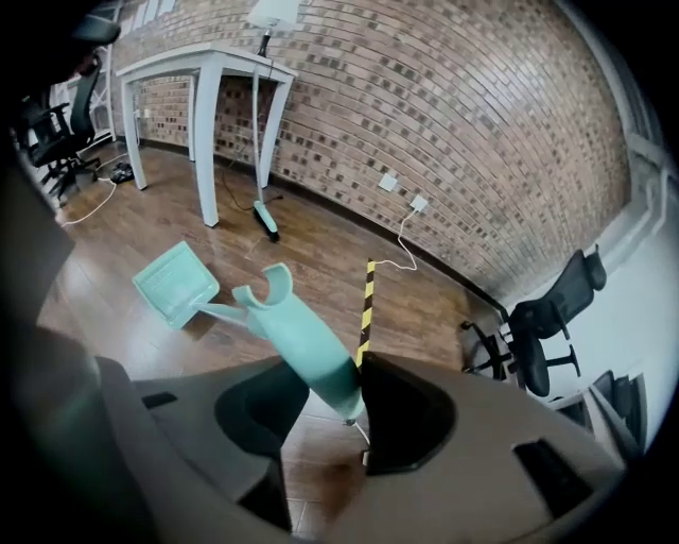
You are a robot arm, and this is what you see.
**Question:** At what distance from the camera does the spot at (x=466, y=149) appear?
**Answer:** 60.0 cm

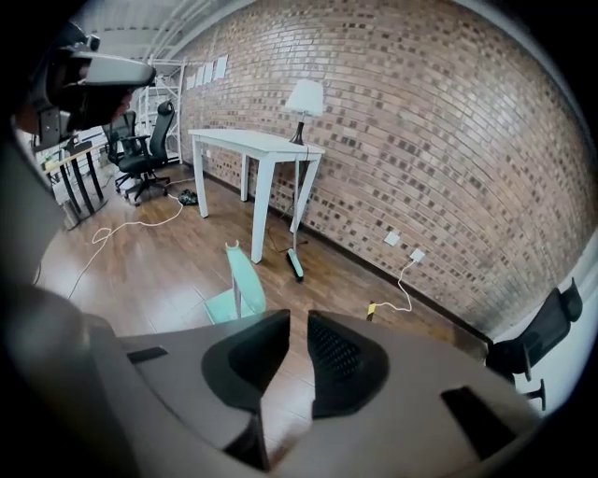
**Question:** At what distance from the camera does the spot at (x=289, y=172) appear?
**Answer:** 111.3 cm

